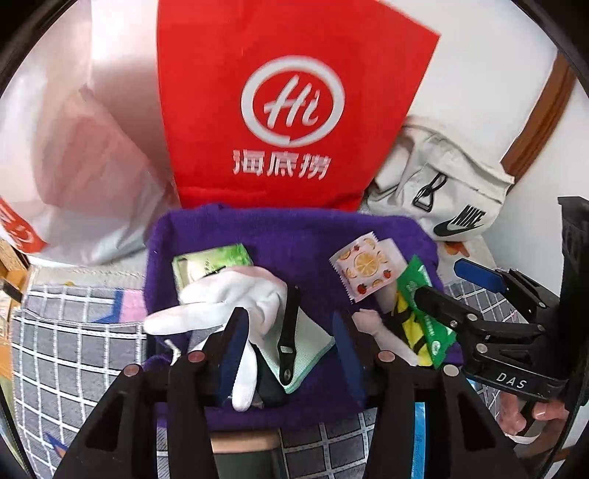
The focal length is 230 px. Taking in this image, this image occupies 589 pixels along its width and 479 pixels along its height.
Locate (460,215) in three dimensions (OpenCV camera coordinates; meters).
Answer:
(0.267, -0.064, 0.279)

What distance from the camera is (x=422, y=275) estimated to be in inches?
8.21

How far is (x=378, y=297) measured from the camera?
23.8 centimetres

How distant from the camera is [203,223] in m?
0.225

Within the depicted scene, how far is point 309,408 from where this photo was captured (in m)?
0.155

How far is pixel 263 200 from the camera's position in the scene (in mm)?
248

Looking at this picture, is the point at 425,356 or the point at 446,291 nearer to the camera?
the point at 425,356

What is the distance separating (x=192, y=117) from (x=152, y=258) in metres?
0.133

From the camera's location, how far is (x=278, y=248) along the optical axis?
0.845 ft

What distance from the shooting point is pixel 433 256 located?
0.269 m

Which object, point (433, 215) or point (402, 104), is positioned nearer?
point (402, 104)

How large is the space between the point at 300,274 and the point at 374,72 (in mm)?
216

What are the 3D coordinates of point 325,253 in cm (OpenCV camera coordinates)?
(4.1, -0.3, 26.9)

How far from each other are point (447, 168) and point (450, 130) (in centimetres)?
5.5

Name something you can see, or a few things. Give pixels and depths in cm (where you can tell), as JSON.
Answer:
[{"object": "purple towel", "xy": [280, 236], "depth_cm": 26.0}, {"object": "white glove", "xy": [228, 306]}, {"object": "black strap", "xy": [289, 332], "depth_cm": 19.6}]

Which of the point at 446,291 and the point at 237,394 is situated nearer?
the point at 237,394

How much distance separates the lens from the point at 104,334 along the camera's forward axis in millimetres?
166

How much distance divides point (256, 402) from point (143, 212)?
0.723 ft
